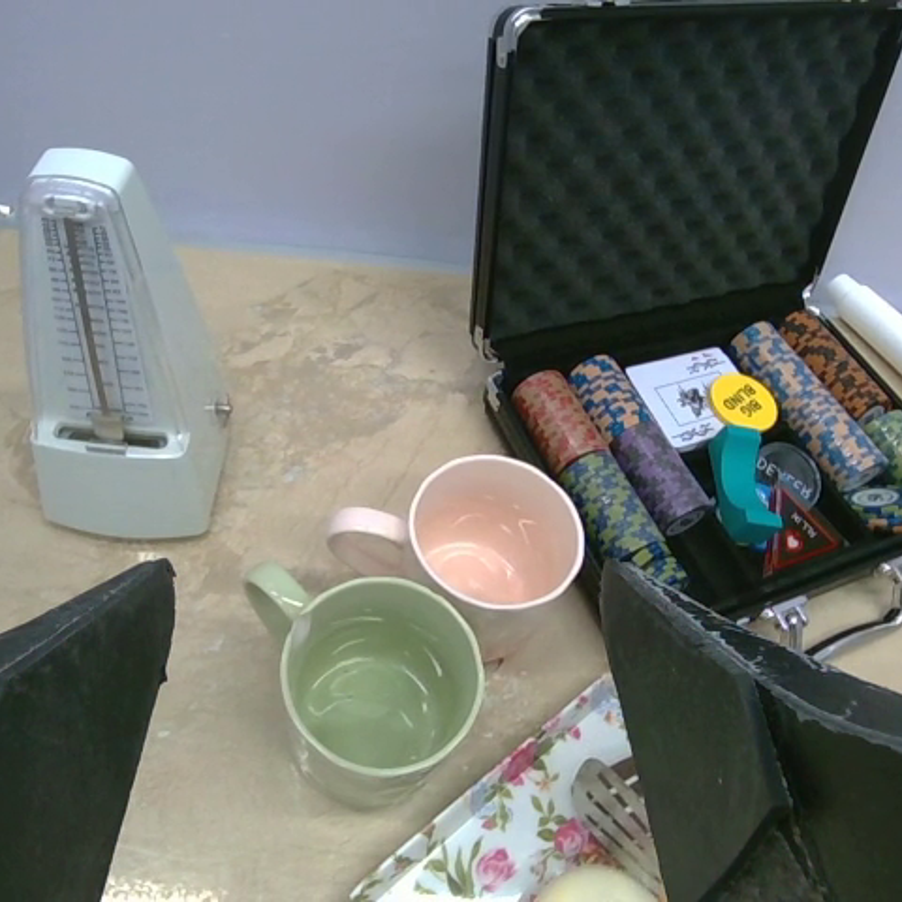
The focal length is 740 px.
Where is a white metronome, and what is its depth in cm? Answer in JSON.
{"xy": [132, 403], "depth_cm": 36.8}
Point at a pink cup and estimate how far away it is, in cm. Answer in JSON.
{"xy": [491, 534], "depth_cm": 42.7}
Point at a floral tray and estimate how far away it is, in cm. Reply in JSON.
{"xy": [508, 837], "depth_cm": 35.9}
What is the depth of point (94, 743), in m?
0.111
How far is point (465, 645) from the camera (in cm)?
33.1
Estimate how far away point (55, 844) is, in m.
0.099
